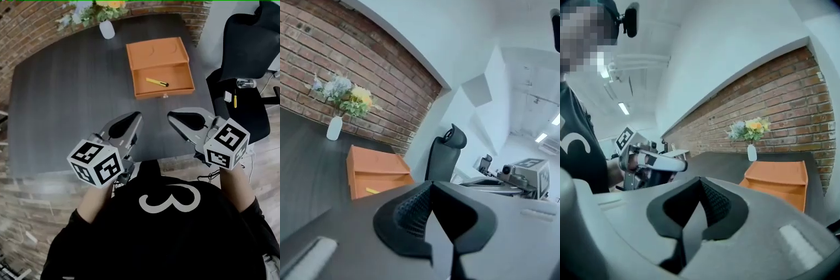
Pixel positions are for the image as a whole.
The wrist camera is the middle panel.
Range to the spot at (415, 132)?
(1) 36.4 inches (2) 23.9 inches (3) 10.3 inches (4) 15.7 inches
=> 1
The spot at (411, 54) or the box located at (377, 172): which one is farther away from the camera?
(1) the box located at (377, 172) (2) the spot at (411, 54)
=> 2
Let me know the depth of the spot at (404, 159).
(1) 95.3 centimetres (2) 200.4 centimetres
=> 1
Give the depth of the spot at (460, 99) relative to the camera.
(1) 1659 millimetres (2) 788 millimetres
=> 2
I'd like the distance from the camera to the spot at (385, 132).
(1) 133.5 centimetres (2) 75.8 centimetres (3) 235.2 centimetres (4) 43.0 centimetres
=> 2
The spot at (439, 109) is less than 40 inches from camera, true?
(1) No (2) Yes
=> 2
